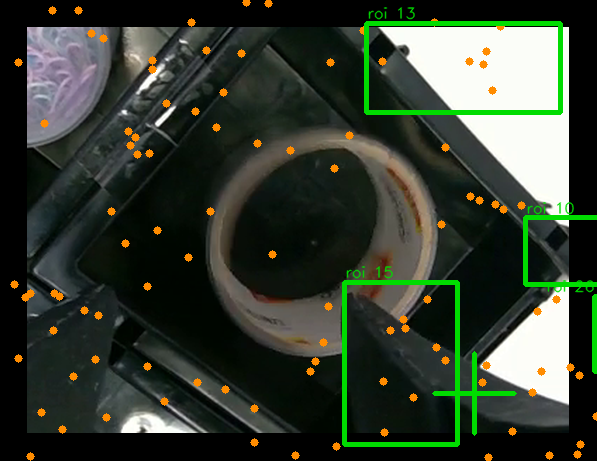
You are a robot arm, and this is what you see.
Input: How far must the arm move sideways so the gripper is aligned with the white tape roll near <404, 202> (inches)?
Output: Right 3 inches
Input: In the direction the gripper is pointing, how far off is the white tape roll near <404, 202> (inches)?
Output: Around 3 inches
